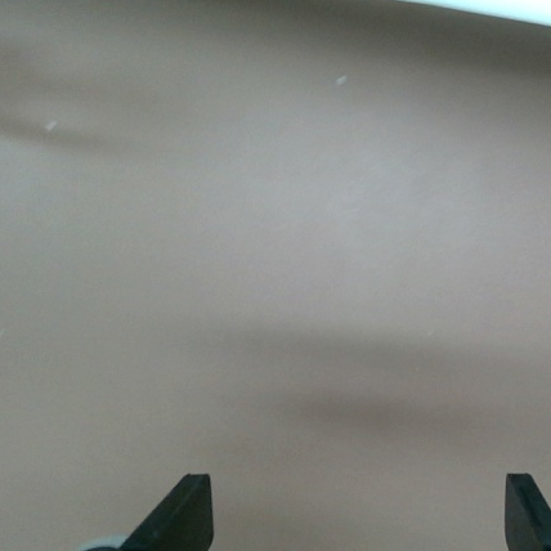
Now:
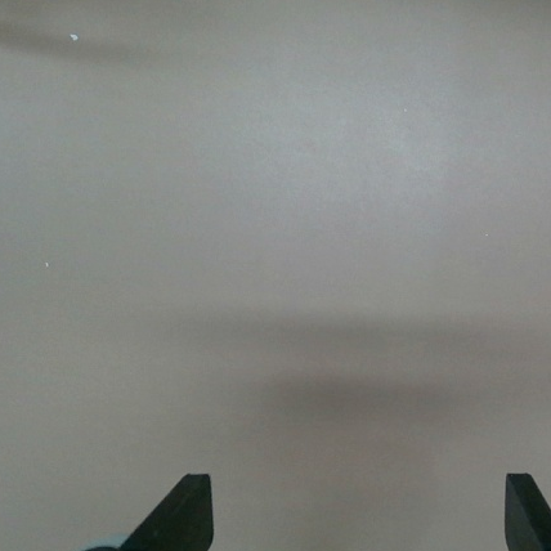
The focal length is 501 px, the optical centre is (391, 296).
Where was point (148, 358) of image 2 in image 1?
[94, 428]
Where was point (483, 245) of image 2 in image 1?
[428, 342]
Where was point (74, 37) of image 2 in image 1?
[52, 124]
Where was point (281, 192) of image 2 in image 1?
[234, 279]
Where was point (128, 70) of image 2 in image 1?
[100, 157]
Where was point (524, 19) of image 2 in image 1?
[477, 133]
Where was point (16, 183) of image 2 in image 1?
out of view
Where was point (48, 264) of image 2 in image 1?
[6, 331]
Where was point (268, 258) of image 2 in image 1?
[217, 340]
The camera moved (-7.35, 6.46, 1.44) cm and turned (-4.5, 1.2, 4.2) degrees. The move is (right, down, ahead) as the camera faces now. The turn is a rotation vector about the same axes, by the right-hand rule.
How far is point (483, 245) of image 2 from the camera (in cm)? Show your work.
Match in image 1: (428, 342)
Lens distortion: small
Without the rotation = (428, 342) rotated by (4.5, -1.2, -4.2) degrees = (419, 300)
Shift in x = 419 − 483 = -64 px
Pixels from centre = 419 − 391 = 28 px
Depth = (focal length × move right − pixels from centre × move ahead) / shift = (501 × (-7.35) − 28 × 1.44) / (-64) = (-3682.35 − 40.32) / (-64) = -3722.67 / (-64) = 58.2 cm
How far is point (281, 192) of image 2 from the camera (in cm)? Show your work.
Match in image 1: (234, 279)
Lens distortion: small
Without the rotation = (234, 279) rotated by (4.5, -1.2, -4.2) degrees = (219, 251)
Shift in x = 219 − 281 = -62 px
Pixels from centre = 219 − 391 = -172 px
Depth = (focal length × move right − pixels from centre × move ahead) / shift = (501 × (-7.35) − (-172) × 1.44) / (-62) = (-3682.35 − (-247.68)) / (-62) = -3434.67 / (-62) = 55.4 cm
